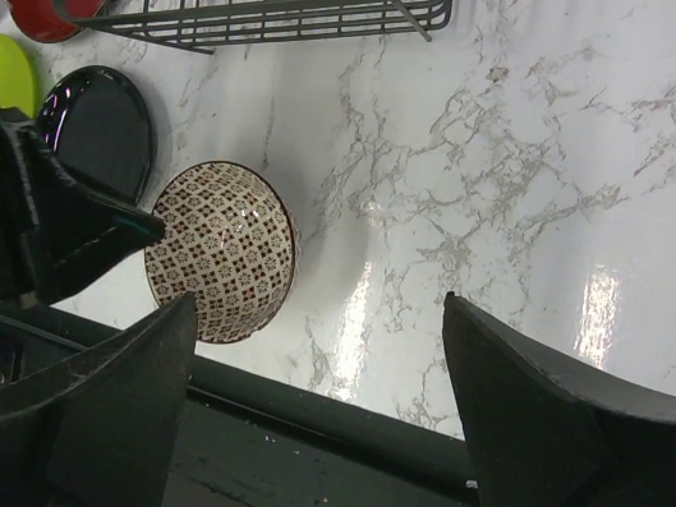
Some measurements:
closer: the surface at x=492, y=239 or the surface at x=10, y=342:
The surface at x=492, y=239
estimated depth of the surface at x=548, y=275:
0.296 m
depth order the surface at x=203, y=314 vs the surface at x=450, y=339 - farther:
The surface at x=203, y=314
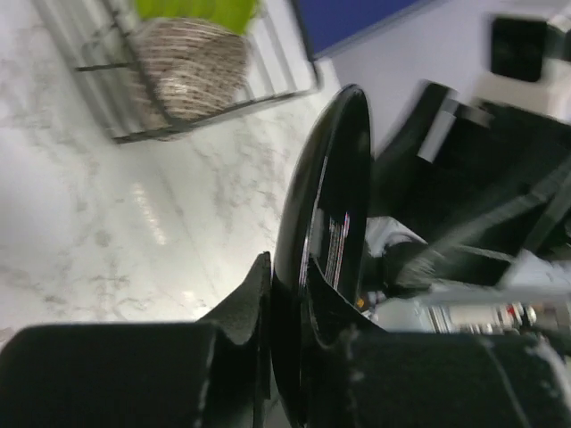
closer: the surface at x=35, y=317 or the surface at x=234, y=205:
The surface at x=35, y=317
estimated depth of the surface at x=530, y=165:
0.184 m
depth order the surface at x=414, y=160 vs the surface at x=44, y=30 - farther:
The surface at x=44, y=30
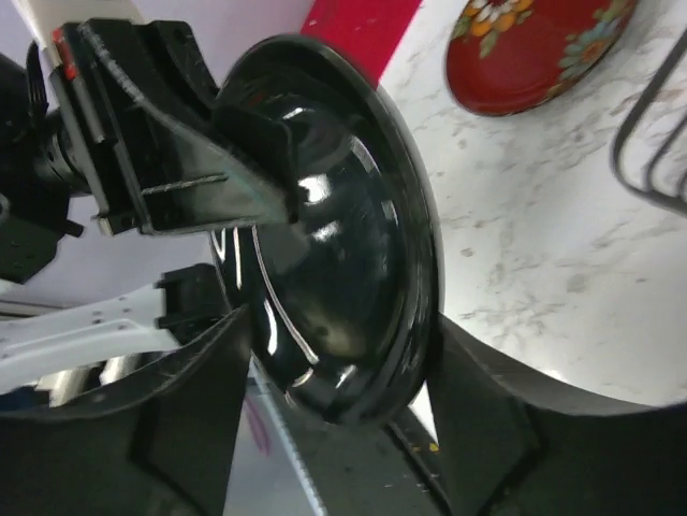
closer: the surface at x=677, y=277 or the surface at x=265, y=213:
The surface at x=265, y=213
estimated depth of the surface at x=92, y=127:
0.196 m
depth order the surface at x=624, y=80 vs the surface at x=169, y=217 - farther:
The surface at x=624, y=80
